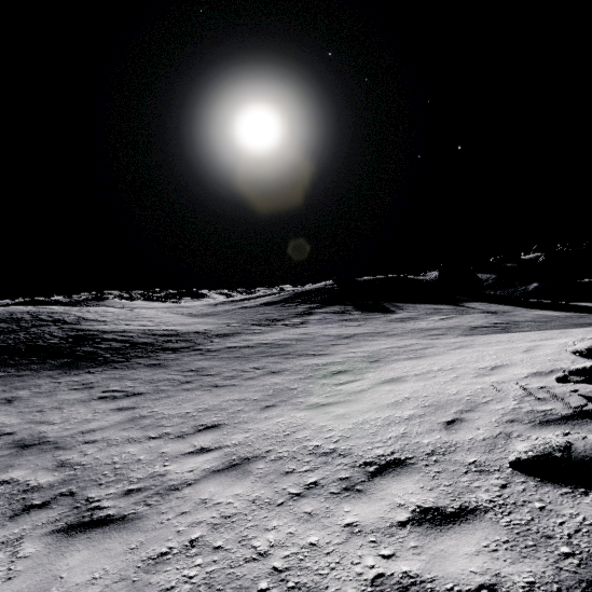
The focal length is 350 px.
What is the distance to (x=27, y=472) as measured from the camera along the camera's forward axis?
19.9 ft

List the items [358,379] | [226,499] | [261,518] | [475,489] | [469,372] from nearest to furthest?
1. [475,489]
2. [261,518]
3. [226,499]
4. [469,372]
5. [358,379]

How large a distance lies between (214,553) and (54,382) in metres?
11.5

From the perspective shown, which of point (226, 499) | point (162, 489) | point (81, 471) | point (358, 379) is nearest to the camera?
point (226, 499)

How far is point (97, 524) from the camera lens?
4225 mm

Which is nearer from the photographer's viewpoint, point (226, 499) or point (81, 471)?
point (226, 499)

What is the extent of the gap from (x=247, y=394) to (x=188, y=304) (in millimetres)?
45235

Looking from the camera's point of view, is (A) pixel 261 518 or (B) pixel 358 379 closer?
(A) pixel 261 518

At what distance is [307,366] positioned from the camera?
11.2m

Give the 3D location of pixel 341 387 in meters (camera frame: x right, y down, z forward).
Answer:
(1.11, 2.21, 8.33)

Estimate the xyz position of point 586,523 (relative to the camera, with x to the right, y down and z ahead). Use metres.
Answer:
(2.13, 1.67, 2.51)

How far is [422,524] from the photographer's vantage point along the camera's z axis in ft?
9.56

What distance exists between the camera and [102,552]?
142 inches

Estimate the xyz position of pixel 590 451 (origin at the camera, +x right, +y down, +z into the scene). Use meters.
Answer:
(2.69, 1.42, 3.10)

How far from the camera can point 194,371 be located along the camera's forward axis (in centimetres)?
1205

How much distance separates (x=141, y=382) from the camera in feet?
36.9

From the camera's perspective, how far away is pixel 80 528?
4217 millimetres

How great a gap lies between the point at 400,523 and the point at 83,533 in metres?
3.54

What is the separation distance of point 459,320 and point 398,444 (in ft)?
46.0

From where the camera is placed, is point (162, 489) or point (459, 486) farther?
point (162, 489)

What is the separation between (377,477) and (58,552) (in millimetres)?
3432

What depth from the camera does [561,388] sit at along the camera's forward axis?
496 centimetres

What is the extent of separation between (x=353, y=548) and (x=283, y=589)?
0.61 m
